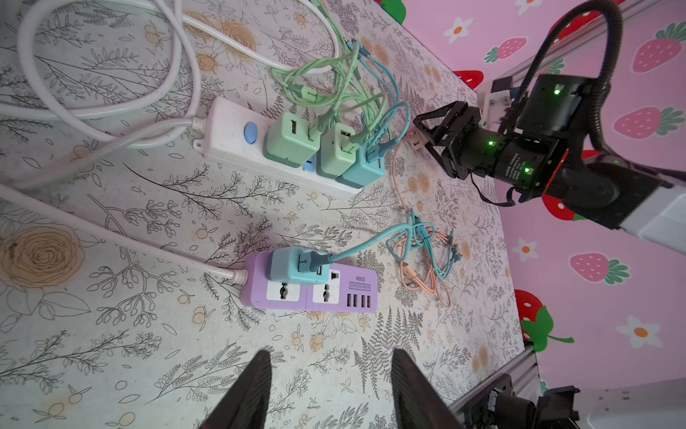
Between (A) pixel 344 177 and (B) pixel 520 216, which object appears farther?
(B) pixel 520 216

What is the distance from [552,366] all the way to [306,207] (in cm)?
76.1

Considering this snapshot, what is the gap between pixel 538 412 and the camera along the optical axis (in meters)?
0.392

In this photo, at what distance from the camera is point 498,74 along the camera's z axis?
2.320 ft

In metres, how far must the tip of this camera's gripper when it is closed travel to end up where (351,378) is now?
0.225

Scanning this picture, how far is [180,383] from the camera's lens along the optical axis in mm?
190

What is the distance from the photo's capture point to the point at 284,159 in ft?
0.776

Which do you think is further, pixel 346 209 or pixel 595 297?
pixel 595 297

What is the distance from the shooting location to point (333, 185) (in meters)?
0.286

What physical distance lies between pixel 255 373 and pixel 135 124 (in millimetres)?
227

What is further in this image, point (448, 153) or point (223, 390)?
point (448, 153)

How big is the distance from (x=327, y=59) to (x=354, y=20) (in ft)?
0.679

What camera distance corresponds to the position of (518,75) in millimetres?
683

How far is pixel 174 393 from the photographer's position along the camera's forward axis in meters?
0.186

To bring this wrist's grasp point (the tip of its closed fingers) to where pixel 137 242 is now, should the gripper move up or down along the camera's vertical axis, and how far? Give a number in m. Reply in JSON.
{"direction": "up", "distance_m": 0.036}

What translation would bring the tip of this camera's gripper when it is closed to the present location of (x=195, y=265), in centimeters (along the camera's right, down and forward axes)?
(-11.9, -1.6, 11.0)

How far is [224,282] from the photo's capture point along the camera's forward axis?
222mm

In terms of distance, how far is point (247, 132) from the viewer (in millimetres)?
228

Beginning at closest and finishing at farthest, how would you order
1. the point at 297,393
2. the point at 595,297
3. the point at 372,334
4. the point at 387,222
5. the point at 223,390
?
1. the point at 223,390
2. the point at 297,393
3. the point at 372,334
4. the point at 387,222
5. the point at 595,297

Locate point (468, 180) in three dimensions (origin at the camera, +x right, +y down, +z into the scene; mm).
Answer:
(324, -95, 580)

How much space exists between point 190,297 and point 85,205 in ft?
0.322

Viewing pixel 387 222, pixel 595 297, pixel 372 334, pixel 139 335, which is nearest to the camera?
pixel 139 335

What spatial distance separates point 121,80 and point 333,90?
243 millimetres

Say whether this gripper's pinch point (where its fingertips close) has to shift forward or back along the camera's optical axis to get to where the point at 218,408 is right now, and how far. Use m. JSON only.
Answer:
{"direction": "back", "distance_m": 0.032}

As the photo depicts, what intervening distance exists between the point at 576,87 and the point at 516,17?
1.629ft

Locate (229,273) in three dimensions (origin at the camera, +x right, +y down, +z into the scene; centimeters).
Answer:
(-9.4, 4.3, 21.5)

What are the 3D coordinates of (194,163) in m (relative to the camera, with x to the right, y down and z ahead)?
(-0.131, -0.051, 0.224)
